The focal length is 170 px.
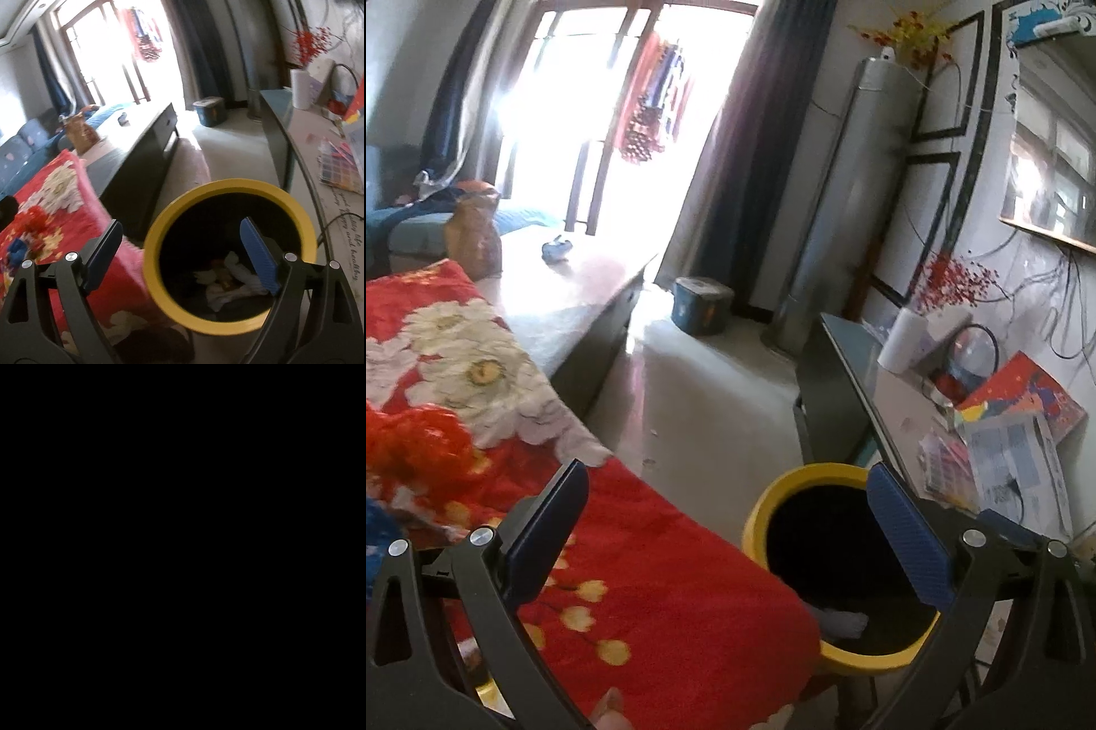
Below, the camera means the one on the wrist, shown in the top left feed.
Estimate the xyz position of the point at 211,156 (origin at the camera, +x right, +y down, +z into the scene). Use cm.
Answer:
(22.7, -19.2, 130.6)

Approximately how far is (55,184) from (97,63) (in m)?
2.572

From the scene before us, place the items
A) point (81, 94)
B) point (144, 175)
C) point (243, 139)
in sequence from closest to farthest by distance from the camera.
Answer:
1. point (144, 175)
2. point (243, 139)
3. point (81, 94)

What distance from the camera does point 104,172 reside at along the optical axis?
2.329 feet

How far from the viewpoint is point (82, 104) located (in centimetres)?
225.5

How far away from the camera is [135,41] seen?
1.961 meters

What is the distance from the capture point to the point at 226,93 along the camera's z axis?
1.713m

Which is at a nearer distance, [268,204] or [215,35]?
[268,204]

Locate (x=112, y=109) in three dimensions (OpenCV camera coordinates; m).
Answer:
(-0.830, -0.870, 1.834)

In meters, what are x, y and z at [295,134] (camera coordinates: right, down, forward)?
(0.408, -0.165, 0.506)

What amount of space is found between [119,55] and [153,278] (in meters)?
2.600

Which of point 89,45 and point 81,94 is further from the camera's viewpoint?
point 81,94

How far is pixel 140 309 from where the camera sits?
17.2 cm

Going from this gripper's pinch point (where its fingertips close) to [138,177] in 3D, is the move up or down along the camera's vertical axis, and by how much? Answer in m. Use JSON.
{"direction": "up", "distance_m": 0.053}

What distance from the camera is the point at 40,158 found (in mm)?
1657

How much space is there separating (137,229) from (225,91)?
167.2cm

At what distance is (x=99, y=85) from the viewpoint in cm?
221.4

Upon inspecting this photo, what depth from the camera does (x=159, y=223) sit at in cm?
29.9

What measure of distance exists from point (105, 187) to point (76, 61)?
2.688m

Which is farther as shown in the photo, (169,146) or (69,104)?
(69,104)

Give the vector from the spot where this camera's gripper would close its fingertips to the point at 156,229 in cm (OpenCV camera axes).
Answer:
(-4.2, 4.9, 16.0)

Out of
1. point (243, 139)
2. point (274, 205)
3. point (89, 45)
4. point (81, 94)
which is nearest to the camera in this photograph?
point (274, 205)

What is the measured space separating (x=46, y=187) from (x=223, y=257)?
0.564 m

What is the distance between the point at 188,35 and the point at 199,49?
20.2 cm

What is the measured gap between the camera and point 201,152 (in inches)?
54.83

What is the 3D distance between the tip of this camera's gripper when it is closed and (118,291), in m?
0.127

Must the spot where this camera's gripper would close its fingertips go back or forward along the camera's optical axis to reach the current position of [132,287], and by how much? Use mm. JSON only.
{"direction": "forward", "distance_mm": 44}
